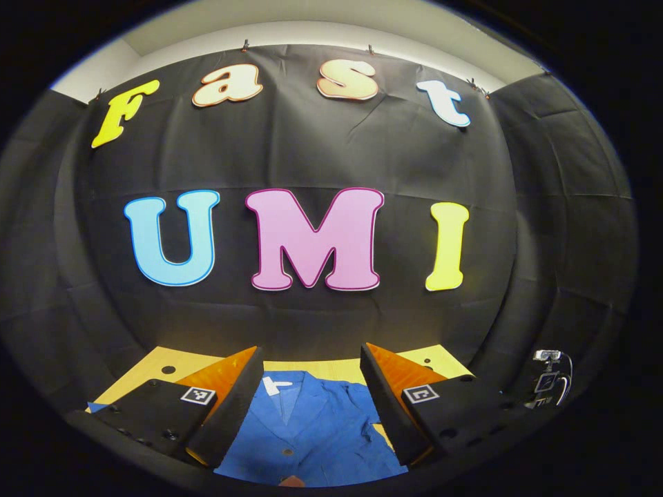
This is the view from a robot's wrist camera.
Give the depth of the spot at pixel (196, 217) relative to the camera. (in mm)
The distance from the camera to the spot at pixel (196, 217) comes out to 532 millimetres.
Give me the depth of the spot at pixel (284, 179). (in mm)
The distance from the camera to the spot at pixel (284, 179) comes out to 557 millimetres.
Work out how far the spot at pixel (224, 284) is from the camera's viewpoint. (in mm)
The spot at pixel (224, 284) appears at a camera distance of 580 millimetres.
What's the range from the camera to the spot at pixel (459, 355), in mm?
The camera is separated from the spot at pixel (459, 355) by 765 millimetres.
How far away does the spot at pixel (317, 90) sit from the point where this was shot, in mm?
The spot at pixel (317, 90) has a depth from the camera of 531 millimetres.
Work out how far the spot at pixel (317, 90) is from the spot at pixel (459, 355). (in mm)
Between the spot at pixel (317, 90) and the spot at pixel (459, 355), the distance is 1288 millimetres.
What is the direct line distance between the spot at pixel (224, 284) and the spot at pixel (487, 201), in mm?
Taking depth into account, the spot at pixel (224, 284) and the spot at pixel (487, 201) are 953 millimetres apart.
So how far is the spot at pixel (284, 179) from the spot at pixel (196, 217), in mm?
Taking depth into account, the spot at pixel (284, 179) and the spot at pixel (196, 217) are 278 millimetres apart.
